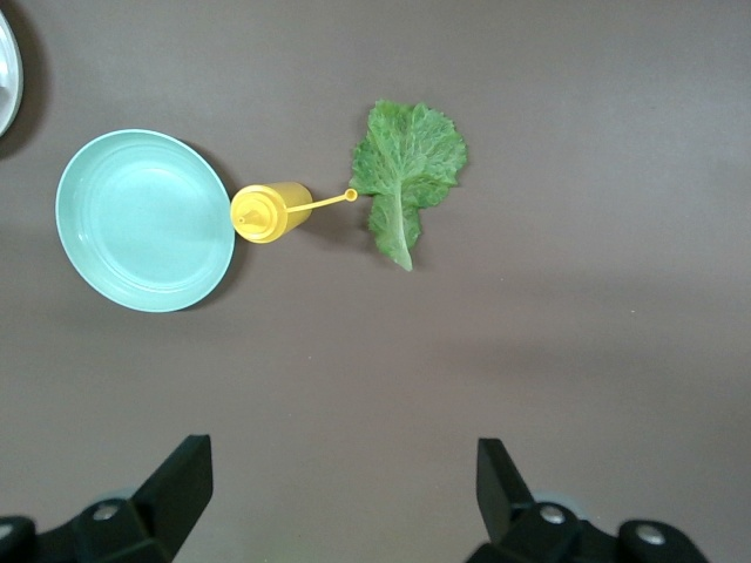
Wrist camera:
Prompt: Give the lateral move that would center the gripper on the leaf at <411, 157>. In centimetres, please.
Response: Probably 4.8 cm right.

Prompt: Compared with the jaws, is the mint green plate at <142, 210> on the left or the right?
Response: Pretty sure it's left.

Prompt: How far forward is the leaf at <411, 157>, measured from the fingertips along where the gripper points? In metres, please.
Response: 0.326 m from the fingertips.

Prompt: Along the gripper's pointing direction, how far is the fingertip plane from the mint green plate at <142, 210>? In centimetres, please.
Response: Approximately 35.9 cm.

